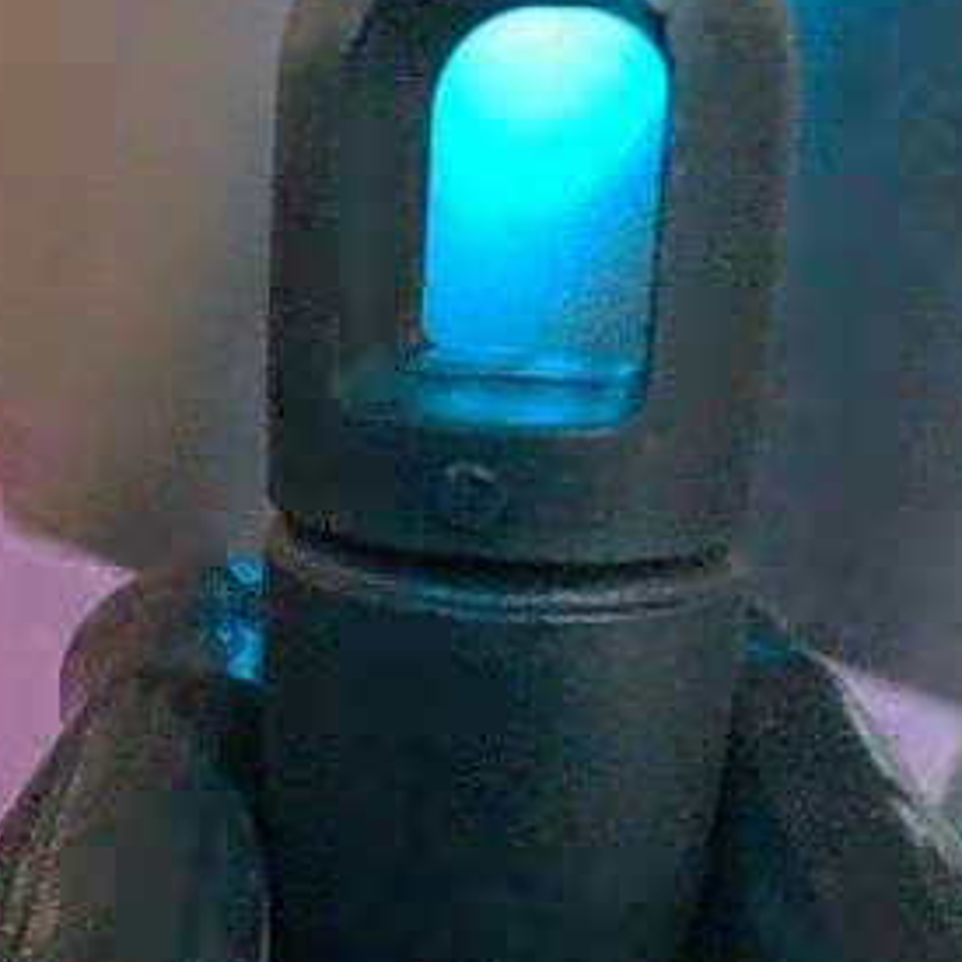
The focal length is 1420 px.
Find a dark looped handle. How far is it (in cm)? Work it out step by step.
Position in the image: (404, 460)
Endpoints: (279, 199), (782, 223)
Size in the image = sqrt((782 - 279)^2 + (223 - 199)^2) = 504 px
Physical size: about 2.2 cm
Depth = focal length * physical size / size in the image = 1420 * 2.2 / 504 = 6.2 cm
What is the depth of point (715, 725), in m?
0.066
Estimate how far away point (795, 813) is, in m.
0.066
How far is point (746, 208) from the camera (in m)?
0.060
